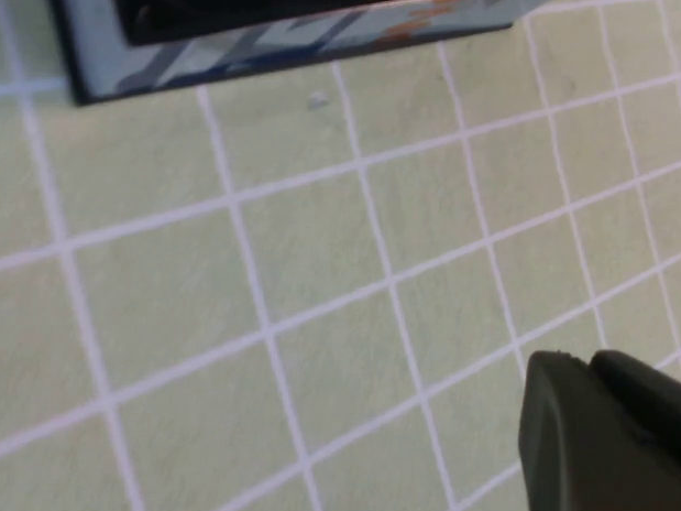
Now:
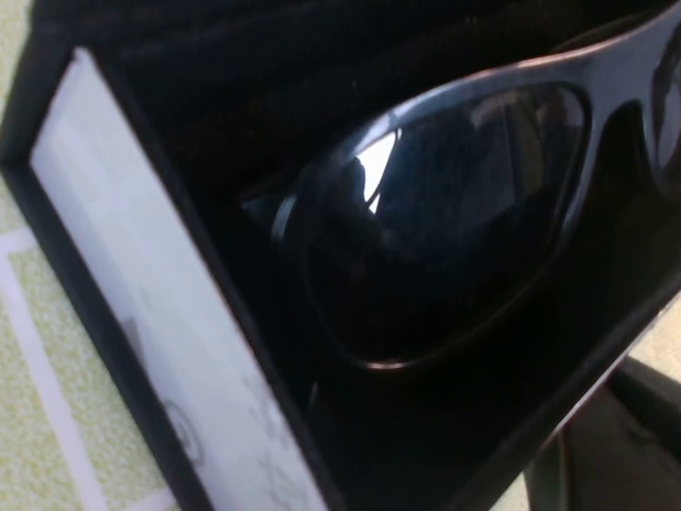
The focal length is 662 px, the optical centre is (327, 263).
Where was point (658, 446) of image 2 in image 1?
on the gripper
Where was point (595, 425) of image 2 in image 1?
on the gripper
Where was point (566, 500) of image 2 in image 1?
on the gripper
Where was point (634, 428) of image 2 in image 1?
on the gripper
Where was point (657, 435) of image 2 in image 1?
on the gripper
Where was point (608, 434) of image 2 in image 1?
on the gripper
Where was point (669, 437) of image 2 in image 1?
on the gripper
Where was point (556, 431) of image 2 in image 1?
on the gripper
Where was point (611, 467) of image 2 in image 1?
on the gripper
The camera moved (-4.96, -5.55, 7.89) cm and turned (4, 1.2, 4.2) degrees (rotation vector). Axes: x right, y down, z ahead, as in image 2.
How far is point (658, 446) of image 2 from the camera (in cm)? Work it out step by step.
Same point in image 1: it moves with the camera, so can't triangulate
Estimated depth ~ 8.0 cm
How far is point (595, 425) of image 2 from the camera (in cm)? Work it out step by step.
Same point in image 1: it moves with the camera, so can't triangulate
Estimated depth ~ 8.3 cm
